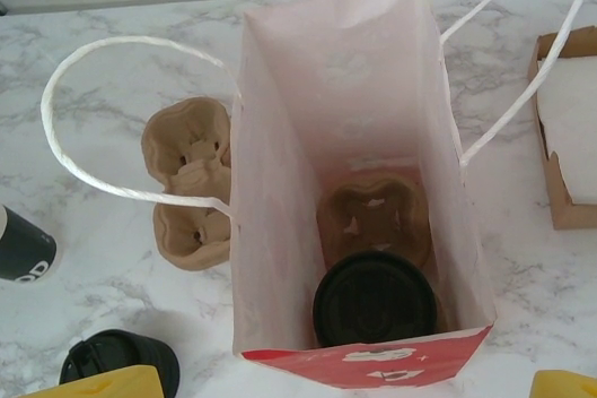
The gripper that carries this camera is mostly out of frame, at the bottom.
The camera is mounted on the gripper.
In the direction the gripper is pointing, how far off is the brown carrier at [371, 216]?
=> 36 centimetres
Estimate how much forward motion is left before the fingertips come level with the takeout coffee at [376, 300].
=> 19 centimetres
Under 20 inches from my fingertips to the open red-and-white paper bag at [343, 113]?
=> yes
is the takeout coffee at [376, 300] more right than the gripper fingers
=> yes
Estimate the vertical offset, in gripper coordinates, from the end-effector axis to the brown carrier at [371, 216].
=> down 12 centimetres
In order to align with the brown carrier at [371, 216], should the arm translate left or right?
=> right
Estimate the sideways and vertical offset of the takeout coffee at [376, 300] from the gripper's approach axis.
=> right 2 centimetres, then down 11 centimetres
